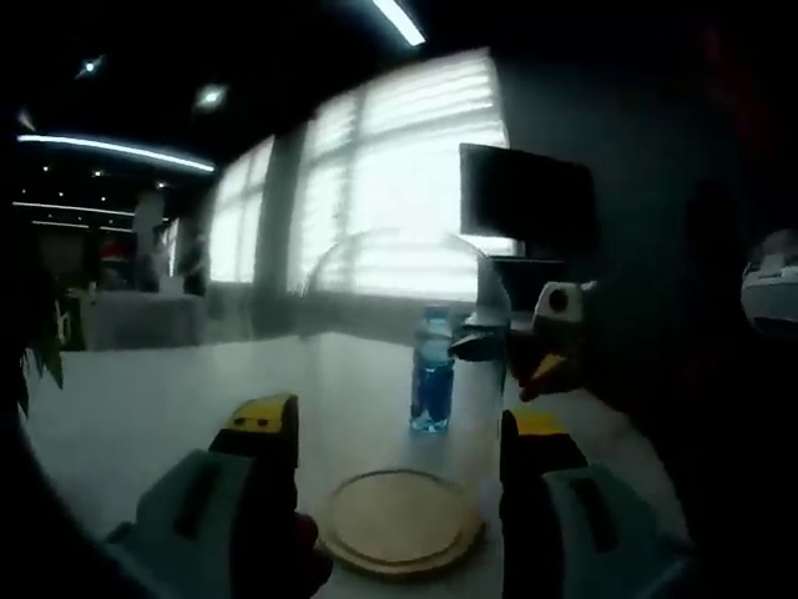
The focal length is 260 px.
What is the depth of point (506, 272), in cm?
104.2
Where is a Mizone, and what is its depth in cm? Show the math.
Position in the image: (432, 374)
Endpoints: (413, 368), (453, 370)
Apparent size = sqrt((453 - 413)^2 + (370 - 368)^2) = 40 px
Actual size: about 6.3 cm
Distance = focal length * actual size / apparent size = 260 * 6.3 / 40 = 41.0 cm
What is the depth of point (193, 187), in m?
3.037
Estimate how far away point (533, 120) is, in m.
1.135
